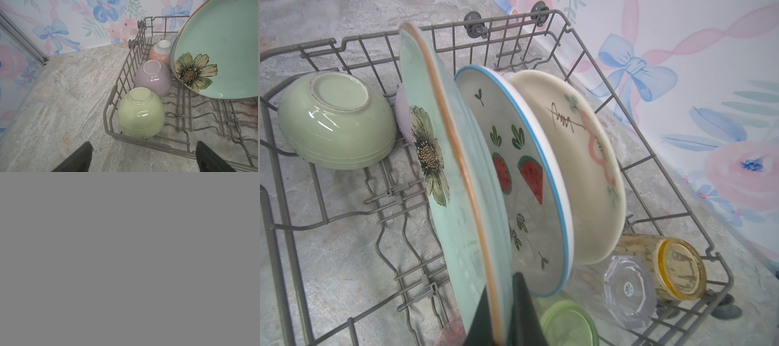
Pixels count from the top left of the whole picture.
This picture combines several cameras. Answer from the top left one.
Is the pink bowl at (160, 54) to the gripper's left or to its right? Use a full sentence.
For alignment with the pink bowl at (160, 54), the direction of travel is right.
Tell me the up/down offset of the pink bowl at (160, 54) relative to the end effector's line of sight in the wrist image. Measure in mm. Use a full sentence.
In the eye-in-hand camera, the up/down gap between the gripper's aim and the pink bowl at (160, 54) is 22 millimeters up.
remaining gripper advance to the lilac bowl at (153, 79) in mm? Use a full sentence.
Measured along the approach axis, the fingertips are short of the lilac bowl at (153, 79) by 193 millimeters.
